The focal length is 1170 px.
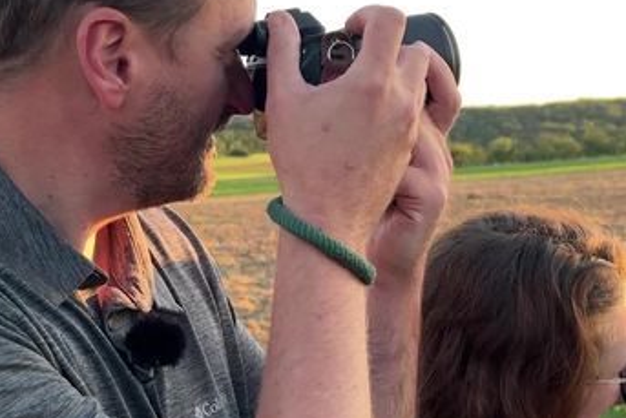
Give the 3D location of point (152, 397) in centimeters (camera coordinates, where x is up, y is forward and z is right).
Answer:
(-28, 173, -24)

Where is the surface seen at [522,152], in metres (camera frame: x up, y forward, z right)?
(3.17, 65.61, 11.75)

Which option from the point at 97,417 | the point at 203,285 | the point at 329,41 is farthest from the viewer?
the point at 203,285

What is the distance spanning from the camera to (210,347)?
1983 mm

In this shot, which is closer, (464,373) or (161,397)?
(161,397)

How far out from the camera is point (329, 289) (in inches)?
56.7

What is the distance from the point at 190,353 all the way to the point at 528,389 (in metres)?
0.76

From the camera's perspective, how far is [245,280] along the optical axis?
64.6 feet

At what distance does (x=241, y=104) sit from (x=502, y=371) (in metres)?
0.93

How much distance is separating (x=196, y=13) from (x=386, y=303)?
0.55 meters

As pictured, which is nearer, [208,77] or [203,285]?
[208,77]

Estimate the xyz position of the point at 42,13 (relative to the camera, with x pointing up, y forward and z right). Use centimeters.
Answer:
(27, 159, -37)

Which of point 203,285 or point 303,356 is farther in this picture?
point 203,285

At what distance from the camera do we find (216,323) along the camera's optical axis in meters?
2.07

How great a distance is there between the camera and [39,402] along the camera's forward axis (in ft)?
4.32

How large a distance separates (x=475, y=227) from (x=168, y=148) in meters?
1.02

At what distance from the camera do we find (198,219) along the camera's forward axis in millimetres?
38278

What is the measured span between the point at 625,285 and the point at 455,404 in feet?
1.47

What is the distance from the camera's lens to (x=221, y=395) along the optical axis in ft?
6.32

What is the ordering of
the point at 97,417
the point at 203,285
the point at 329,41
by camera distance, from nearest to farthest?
1. the point at 97,417
2. the point at 329,41
3. the point at 203,285

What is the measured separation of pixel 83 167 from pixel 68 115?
0.07m

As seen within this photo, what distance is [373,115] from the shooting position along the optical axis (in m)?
1.49

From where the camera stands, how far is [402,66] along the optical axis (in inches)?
60.8
